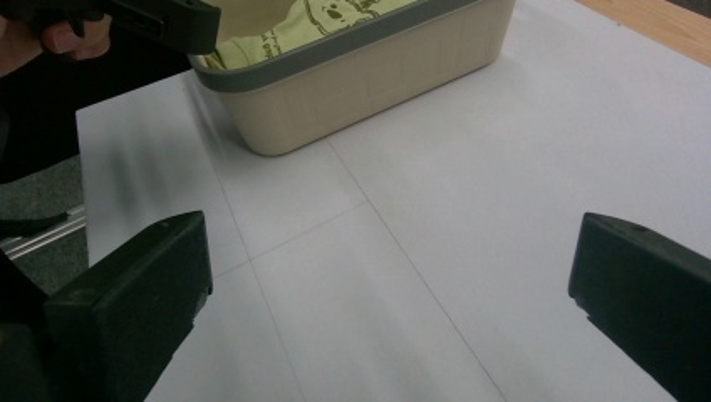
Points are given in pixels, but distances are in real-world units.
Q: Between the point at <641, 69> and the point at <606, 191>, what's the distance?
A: 14.1 cm
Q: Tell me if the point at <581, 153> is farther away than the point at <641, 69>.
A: No
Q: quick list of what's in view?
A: A beige bin with a grey-green rim holding yellow-green printed fabric, a white tabletop with lines on it, black gripper jaws, and part of a hand holding a black device.
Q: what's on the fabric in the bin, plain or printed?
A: Dark printed lettering and a cartoon-like drawing
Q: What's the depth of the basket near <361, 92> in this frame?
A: 27.4 cm
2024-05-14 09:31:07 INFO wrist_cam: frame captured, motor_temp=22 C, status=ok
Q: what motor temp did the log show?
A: 22 C
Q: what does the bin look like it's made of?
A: Plastic, by the look of it
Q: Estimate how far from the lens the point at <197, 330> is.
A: 22.2 cm
